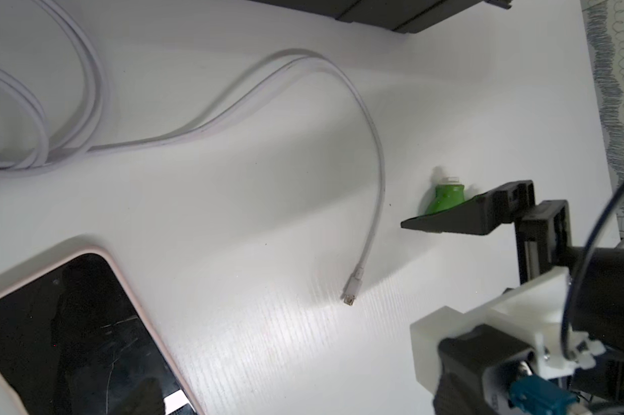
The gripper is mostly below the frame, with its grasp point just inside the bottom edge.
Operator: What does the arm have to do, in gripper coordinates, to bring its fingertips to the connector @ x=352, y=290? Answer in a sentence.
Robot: The TCP reaches the connector @ x=352, y=290 after a tool-frame translation of 0.046 m to the right, 0.114 m down and 0.174 m forward.
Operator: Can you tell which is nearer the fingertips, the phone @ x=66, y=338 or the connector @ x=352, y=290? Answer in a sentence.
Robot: Weighing the phone against the connector @ x=352, y=290, the one closer to the hand is the phone.
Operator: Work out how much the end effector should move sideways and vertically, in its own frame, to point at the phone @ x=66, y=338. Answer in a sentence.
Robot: To line the gripper up with the phone @ x=66, y=338 in its own frame, it should move 0.136 m to the left and 0.067 m down.
